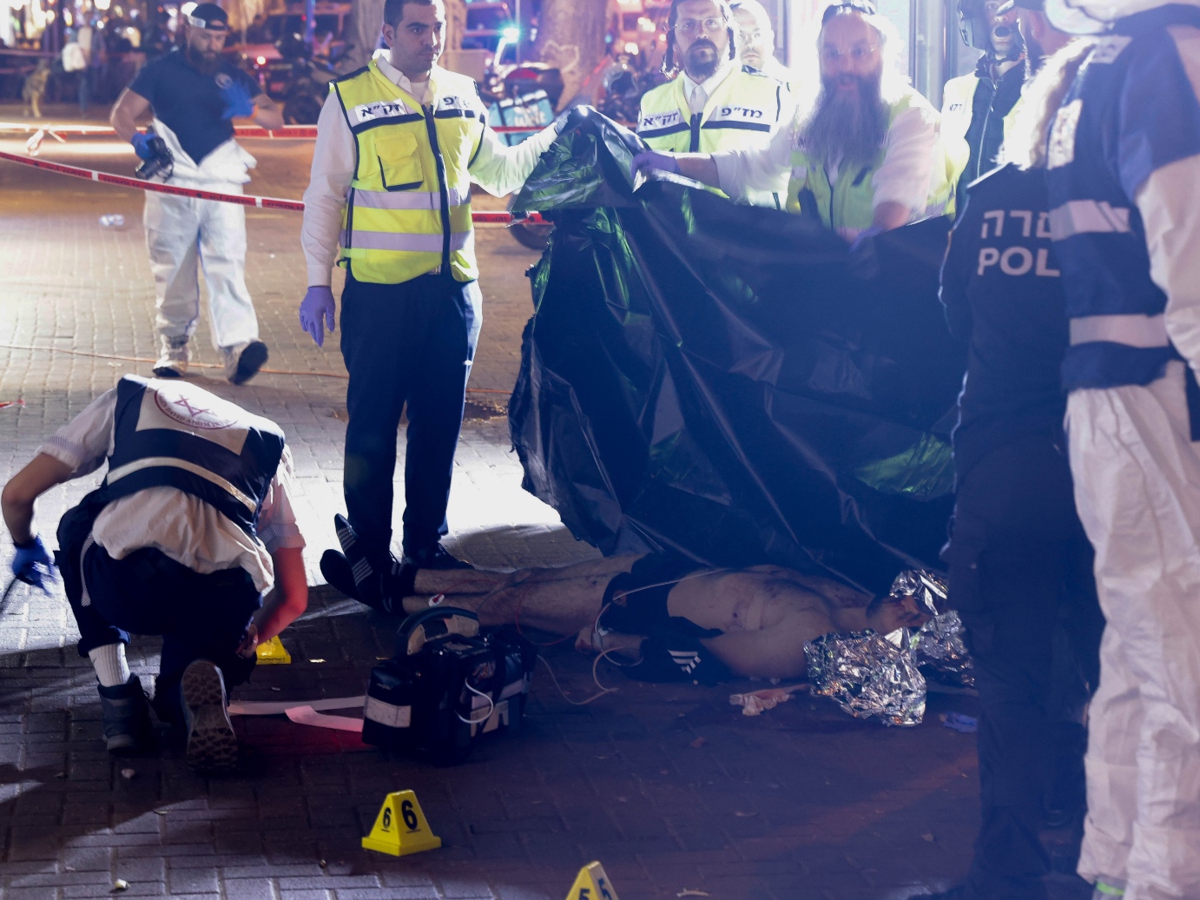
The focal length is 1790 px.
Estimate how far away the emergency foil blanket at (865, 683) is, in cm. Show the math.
Opposite edges: (804, 643), (925, 709)
Actual size across the view ≈ 39.5 cm
Size in pixels = √((925 - 804)² + (709 - 643)²) = 138 px
Depth = focal length · actual size / size in pixels = 1790 · 39.5 / 138 = 512.4 cm
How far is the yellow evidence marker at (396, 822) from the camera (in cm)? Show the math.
Opposite edges: (361, 840), (441, 840)
Actual size across the view ≈ 18.7 cm
Size in pixels = 441 - 361 = 80 px
Depth = focal length · actual size / size in pixels = 1790 · 18.7 / 80 = 418.4 cm
